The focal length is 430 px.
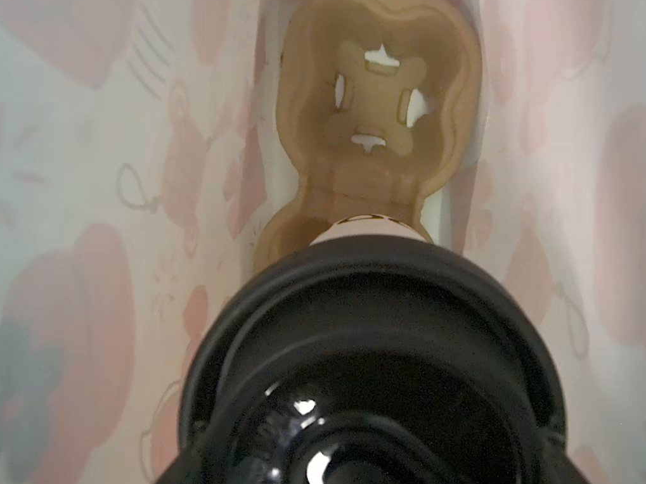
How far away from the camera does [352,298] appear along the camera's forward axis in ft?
0.279

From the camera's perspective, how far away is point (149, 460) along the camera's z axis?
0.543 ft

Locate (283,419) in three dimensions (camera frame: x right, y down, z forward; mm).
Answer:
(-7, 31, 84)

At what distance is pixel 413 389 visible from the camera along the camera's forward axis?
8.1cm

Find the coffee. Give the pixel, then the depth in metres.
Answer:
[371,312], 0.081 metres

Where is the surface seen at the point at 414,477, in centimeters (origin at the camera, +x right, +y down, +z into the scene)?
(1.8, 4.2, 8.3)

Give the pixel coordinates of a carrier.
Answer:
(377, 102)

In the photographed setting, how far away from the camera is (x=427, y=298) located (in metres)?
0.086

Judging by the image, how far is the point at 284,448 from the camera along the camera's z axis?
85 mm

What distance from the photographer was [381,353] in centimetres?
7.9

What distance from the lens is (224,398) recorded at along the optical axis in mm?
85

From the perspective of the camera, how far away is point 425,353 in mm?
78

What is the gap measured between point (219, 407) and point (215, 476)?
0.041 feet

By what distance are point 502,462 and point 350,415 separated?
0.031 metres
